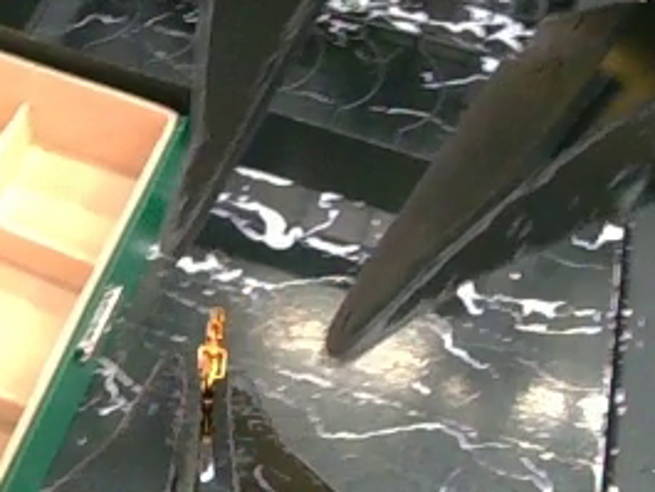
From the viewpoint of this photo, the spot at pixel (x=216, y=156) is 156 millimetres away.
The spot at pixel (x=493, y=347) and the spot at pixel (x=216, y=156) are 358 millimetres apart.
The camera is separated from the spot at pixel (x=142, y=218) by 446 millimetres.
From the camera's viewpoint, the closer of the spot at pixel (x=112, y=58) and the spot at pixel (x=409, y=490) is the spot at pixel (x=409, y=490).
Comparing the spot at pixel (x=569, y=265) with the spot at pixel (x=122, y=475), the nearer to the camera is the spot at pixel (x=122, y=475).
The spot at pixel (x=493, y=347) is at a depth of 494 millimetres.
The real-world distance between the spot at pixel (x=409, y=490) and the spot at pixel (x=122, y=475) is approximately 365 millimetres.
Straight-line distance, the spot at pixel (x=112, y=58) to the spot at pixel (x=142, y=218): 145 millimetres.
